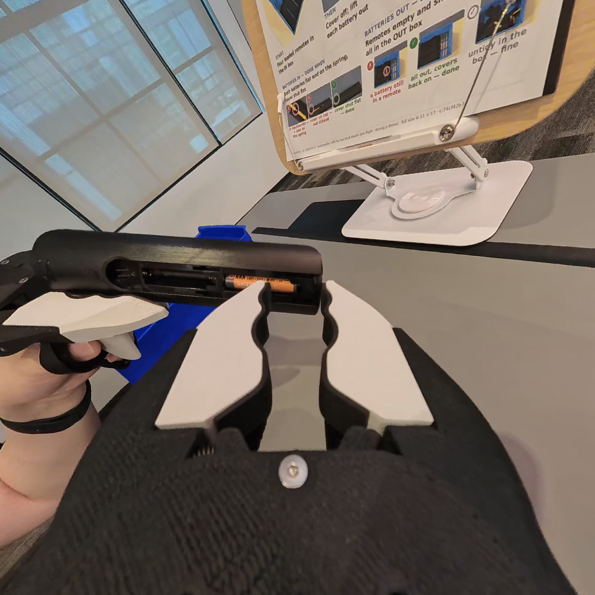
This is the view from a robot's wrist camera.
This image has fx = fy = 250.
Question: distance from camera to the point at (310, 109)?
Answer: Depth: 30.9 cm.

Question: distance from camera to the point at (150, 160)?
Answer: Depth: 245.2 cm.

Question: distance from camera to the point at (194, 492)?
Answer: Depth: 4.7 cm.

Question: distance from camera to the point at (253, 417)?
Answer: Depth: 7.3 cm.

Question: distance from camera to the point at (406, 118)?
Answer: Depth: 23.3 cm.

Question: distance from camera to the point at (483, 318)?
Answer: Depth: 23.4 cm.

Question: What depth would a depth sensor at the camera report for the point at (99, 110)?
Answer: About 215.6 cm.

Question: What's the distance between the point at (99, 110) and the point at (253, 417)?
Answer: Roughly 315.1 cm in a straight line.

